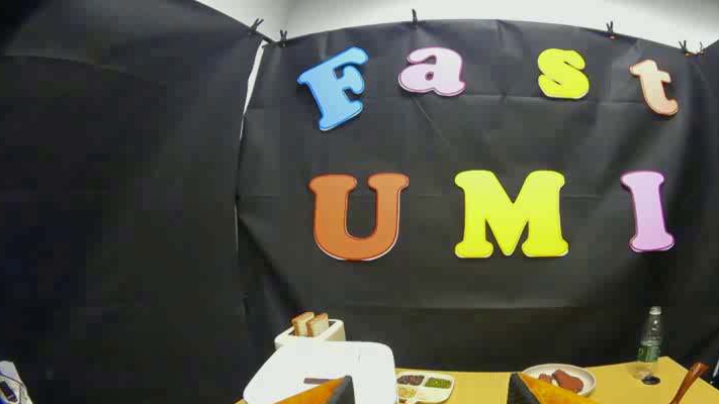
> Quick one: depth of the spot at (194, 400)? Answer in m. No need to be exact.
0.68
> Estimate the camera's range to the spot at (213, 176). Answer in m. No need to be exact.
0.93
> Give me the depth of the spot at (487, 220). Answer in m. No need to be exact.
0.83
